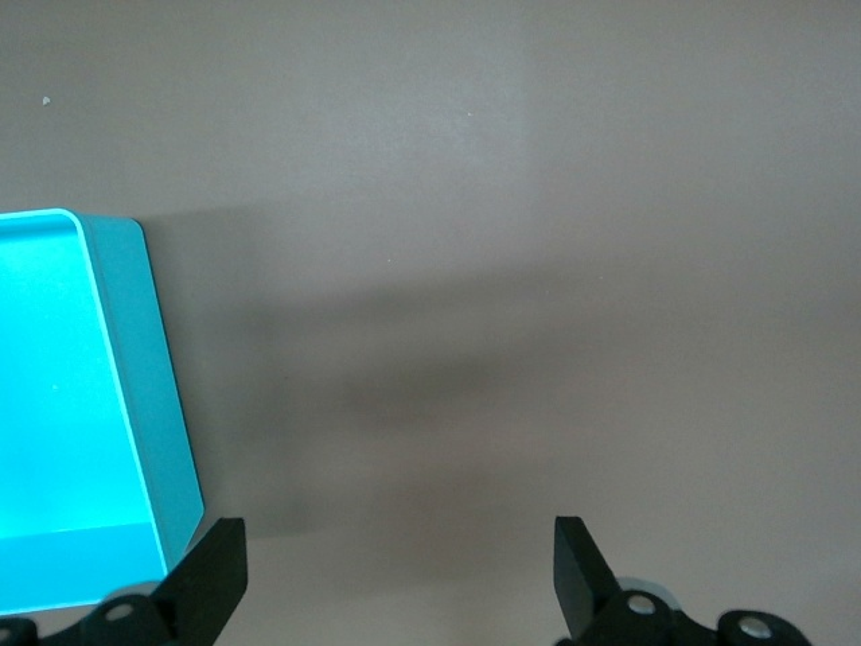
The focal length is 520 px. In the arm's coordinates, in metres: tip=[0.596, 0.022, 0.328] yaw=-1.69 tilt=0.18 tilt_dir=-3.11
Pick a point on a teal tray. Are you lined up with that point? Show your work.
Teal tray: pixel (150, 389)
Where the gripper would land: (413, 303)
Offset right in the picture: about -0.224 m
Offset up in the picture: about -0.056 m
Picture right, in the arm's axes = (cos(yaw), sin(yaw)) = (cos(-1.69), sin(-1.69)) = (-0.119, -0.993)
Picture up, in the arm's axes = (-sin(yaw), cos(yaw)) = (0.993, -0.119)
Move = offset right * picture right + offset up * picture up = -0.224 * (-0.119, -0.993) + (-0.056) * (0.993, -0.119) = (-0.029, 0.229) m
New position = tip + move = (0.596, 0.022) + (-0.029, 0.229) = (0.567, 0.251) m
Distance to move = sqrt((-0.029)^2 + 0.229^2) = 0.231 m
Lined up (within 0.02 m)? 0.231 >= 0.02, so no
